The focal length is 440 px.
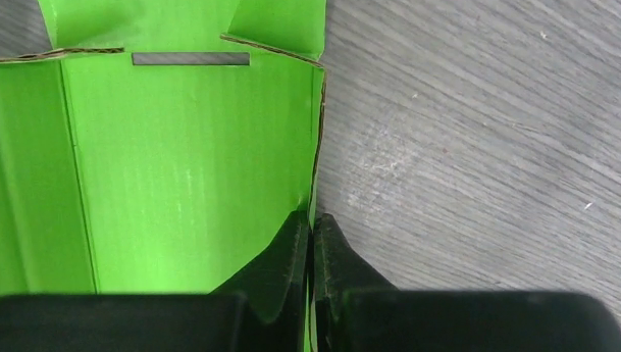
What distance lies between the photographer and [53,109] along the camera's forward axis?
0.132m

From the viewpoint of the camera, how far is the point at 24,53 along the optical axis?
12.9cm

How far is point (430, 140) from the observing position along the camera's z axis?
5.80 inches

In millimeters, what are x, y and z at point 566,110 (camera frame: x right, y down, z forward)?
(87, -22, 148)

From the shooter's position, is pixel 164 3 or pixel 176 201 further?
pixel 176 201

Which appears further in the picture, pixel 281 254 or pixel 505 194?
pixel 505 194

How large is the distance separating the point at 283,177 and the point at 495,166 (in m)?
0.073

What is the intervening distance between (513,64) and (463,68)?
0.017 metres

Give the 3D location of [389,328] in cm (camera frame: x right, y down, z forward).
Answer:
(0.6, 1.1, 3.3)

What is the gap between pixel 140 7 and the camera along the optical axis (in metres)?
0.124

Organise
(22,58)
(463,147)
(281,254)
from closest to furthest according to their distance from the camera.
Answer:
(281,254)
(22,58)
(463,147)

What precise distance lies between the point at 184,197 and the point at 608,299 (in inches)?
6.64

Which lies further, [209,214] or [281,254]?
[209,214]

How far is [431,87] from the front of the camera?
0.142m

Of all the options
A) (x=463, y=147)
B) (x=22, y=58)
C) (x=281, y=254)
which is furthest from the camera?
(x=463, y=147)

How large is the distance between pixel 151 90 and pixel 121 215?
43 millimetres

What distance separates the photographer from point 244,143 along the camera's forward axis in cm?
14.1

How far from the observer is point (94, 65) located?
0.427 ft

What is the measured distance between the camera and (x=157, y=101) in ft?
0.442

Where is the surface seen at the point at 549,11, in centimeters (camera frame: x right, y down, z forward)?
(7.6, -5.2, 13.7)

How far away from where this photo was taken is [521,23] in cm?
13.8

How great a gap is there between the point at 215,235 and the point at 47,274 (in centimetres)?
5.3

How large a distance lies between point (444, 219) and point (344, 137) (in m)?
0.048
